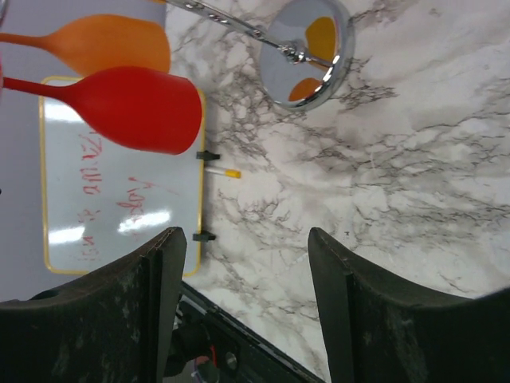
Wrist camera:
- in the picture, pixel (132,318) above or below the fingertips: below
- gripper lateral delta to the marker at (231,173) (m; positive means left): +0.037
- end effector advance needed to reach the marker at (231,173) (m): 0.292
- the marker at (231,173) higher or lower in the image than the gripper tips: higher
